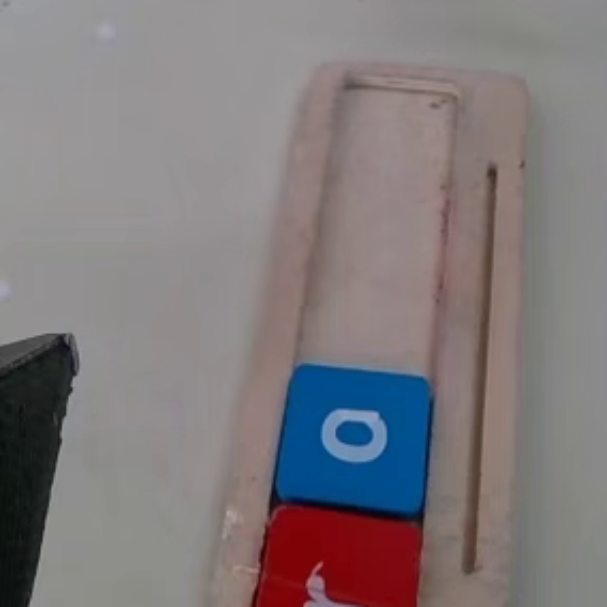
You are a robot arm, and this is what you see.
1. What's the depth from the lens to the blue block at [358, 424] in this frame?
It's 183 mm away.
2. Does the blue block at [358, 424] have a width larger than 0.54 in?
Yes
